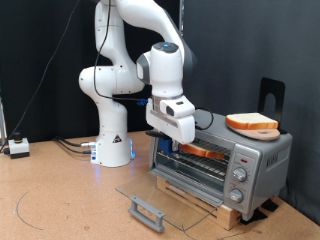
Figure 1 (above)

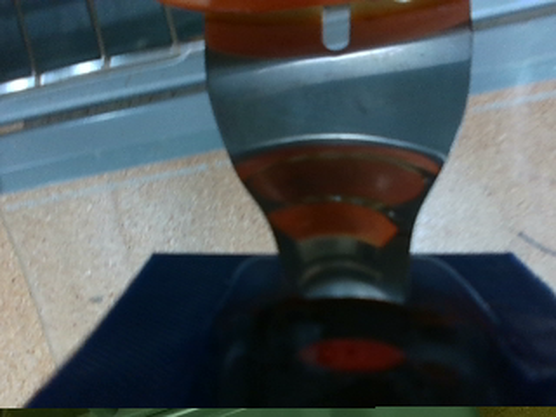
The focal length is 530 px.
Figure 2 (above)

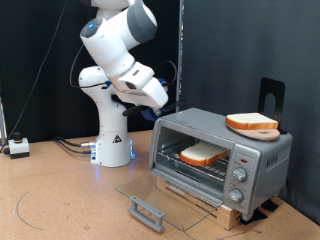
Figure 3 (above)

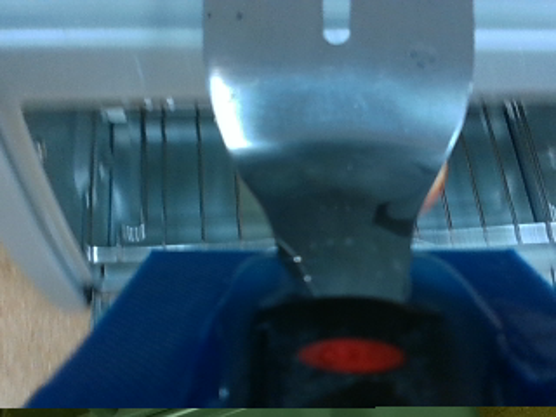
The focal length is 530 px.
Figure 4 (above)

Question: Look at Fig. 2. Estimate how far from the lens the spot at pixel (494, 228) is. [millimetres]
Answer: Approximately 263 mm.

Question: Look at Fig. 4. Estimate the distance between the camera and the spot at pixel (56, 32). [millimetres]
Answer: Approximately 161 mm.

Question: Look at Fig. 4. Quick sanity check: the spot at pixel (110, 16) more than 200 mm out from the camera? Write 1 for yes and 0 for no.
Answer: 0

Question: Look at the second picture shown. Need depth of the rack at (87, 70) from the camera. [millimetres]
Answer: Approximately 176 mm.

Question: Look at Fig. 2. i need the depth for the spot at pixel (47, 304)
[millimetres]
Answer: Approximately 276 mm.

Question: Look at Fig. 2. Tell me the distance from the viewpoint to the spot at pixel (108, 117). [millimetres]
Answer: Approximately 192 mm.

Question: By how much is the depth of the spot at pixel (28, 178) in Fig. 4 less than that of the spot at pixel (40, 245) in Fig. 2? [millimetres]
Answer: 76 mm.

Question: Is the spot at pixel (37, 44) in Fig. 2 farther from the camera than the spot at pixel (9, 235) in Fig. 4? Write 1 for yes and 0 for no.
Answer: 0

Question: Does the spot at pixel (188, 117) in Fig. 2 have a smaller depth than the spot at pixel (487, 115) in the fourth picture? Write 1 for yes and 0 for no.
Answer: 1

